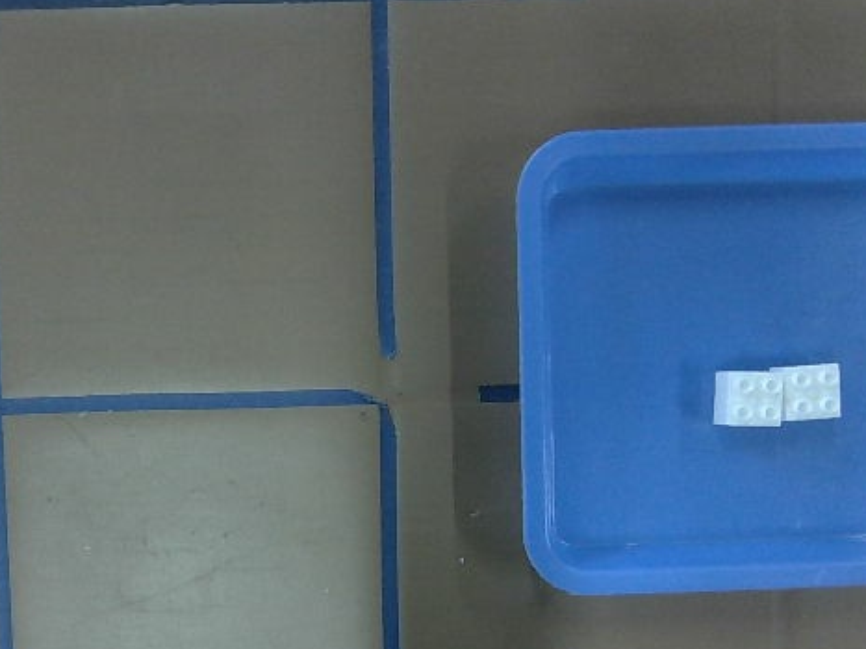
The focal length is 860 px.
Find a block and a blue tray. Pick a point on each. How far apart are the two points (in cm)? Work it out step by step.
Block: pixel (746, 397), depth ≈ 50.5 cm
Blue tray: pixel (688, 253), depth ≈ 51.9 cm
Difference in the image plane ≈ 9.2 cm
Depth difference = 51.9 - 50.5 = 1.4 cm
Distance = sqrt(difference in the image plane^2 + depth difference^2) = sqrt(9.2^2 + 1.4^2) = 9.3 cm
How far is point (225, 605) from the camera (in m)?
0.534
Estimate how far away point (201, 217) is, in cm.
51.9
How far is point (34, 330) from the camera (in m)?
0.524
